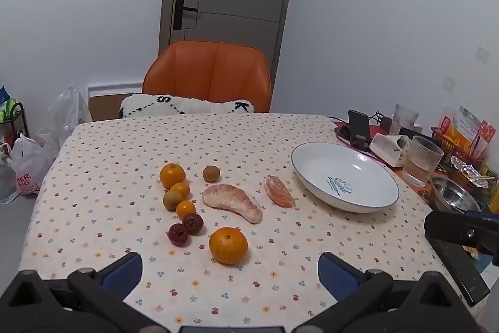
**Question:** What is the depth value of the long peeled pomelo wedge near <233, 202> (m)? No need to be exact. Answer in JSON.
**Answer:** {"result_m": 0.37}

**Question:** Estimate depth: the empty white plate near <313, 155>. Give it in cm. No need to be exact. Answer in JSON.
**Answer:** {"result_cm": 50}

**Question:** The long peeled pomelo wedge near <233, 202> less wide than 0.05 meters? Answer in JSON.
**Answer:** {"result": true}

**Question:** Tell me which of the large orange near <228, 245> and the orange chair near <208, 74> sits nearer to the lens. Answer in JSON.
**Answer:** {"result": "large orange"}

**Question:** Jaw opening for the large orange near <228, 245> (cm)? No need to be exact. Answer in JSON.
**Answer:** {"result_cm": 4}

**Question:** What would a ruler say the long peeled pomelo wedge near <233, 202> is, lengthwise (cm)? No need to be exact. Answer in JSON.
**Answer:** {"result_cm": 9}

